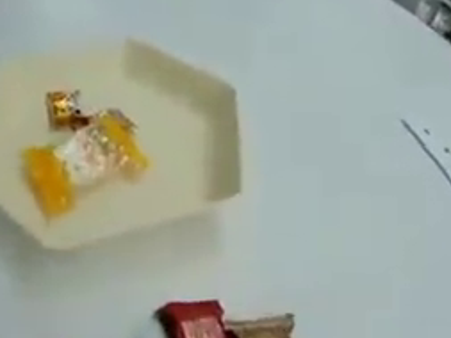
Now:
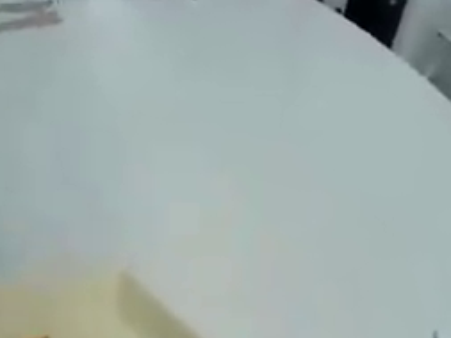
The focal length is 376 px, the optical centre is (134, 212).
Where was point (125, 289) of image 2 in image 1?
[132, 54]
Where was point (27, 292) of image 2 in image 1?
[48, 62]
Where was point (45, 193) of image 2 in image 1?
[48, 26]
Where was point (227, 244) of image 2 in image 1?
[208, 48]
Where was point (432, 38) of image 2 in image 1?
out of view
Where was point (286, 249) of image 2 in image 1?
[258, 54]
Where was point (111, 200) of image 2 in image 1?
[106, 26]
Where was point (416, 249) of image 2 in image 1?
[372, 72]
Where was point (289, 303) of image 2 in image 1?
[269, 82]
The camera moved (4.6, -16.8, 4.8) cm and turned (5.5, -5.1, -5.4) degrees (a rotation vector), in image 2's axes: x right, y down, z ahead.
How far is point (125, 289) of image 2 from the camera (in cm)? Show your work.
Same point in image 1: (132, 54)
Lens distortion: too large to triangulate
Depth ~ 28.1 cm
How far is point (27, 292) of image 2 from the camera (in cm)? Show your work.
Same point in image 1: (48, 62)
Lens distortion: too large to triangulate
Depth ~ 27.5 cm
